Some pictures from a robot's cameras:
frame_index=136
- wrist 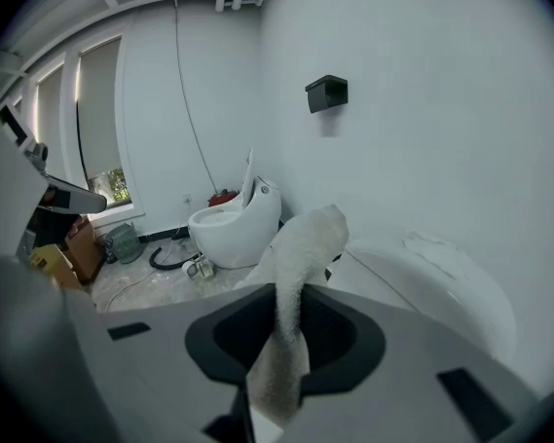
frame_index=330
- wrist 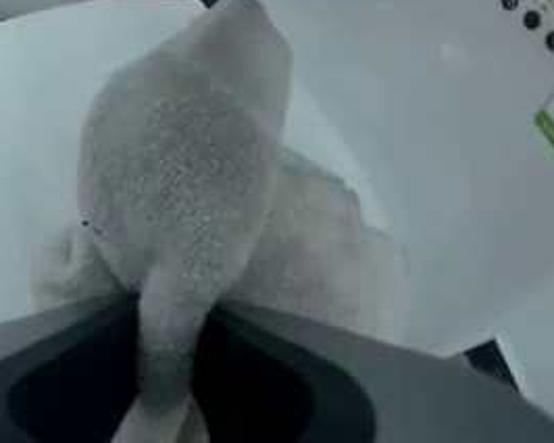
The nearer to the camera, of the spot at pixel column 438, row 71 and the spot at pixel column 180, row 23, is the spot at pixel column 438, row 71.
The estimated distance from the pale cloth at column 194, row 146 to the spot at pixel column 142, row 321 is 0.056m.
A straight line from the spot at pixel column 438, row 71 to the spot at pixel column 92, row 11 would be 0.281m long.
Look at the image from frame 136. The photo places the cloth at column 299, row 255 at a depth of 0.106m.
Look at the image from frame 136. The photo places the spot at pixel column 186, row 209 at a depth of 1.484m.
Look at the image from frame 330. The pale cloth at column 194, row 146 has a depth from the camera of 0.089m.
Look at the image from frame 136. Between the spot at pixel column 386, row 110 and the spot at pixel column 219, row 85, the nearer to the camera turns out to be the spot at pixel column 386, row 110.
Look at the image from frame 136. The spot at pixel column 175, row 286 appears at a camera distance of 0.921m.
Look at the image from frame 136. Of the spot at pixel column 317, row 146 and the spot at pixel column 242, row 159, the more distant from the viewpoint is the spot at pixel column 242, row 159.
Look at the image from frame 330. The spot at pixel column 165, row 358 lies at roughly 0.094m from the camera.
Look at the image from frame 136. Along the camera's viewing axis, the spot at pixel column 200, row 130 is 1.207m out.
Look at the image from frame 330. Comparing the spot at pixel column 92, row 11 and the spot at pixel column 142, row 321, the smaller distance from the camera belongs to the spot at pixel column 142, row 321.
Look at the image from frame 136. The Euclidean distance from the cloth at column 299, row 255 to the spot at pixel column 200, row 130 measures 1.618m.
